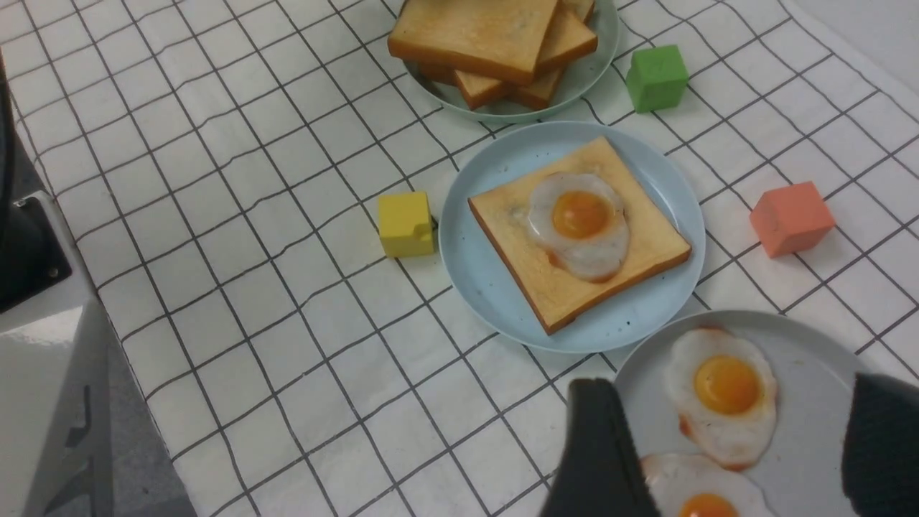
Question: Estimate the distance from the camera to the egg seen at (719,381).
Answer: 16.5 inches

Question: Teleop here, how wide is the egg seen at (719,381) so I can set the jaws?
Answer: 2.6 inches

